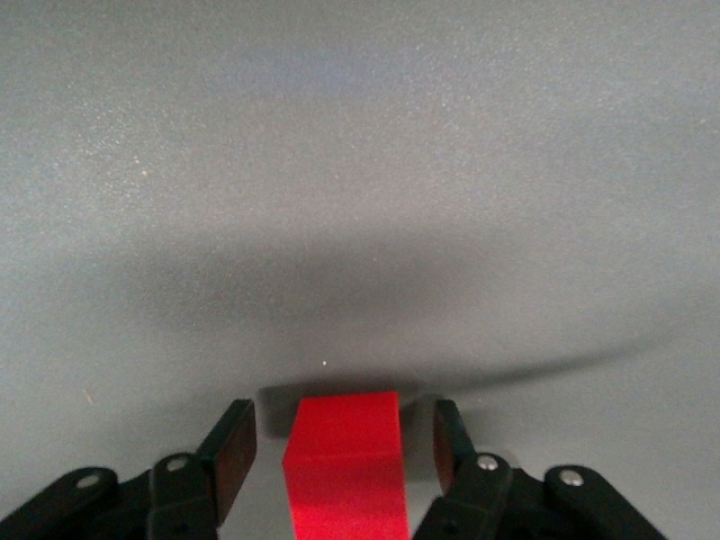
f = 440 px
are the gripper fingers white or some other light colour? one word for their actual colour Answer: Black
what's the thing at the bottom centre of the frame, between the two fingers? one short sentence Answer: It's a red block.
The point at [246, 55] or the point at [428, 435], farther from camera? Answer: The point at [428, 435].
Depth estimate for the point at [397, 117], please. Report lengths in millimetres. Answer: 132mm.
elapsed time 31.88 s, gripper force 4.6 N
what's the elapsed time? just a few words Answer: 31.88 s
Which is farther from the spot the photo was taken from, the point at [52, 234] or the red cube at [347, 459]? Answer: The point at [52, 234].
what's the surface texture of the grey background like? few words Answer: Fine, speckled grain
